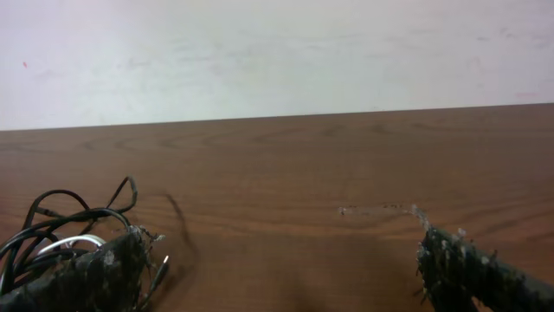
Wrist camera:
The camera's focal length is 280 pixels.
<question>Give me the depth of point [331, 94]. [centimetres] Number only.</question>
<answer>58.9</answer>
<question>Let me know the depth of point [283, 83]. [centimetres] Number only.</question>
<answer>59.3</answer>
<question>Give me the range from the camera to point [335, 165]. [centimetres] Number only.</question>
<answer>43.9</answer>
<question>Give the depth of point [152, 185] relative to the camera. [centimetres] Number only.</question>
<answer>44.8</answer>
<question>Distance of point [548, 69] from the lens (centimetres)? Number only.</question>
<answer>51.1</answer>
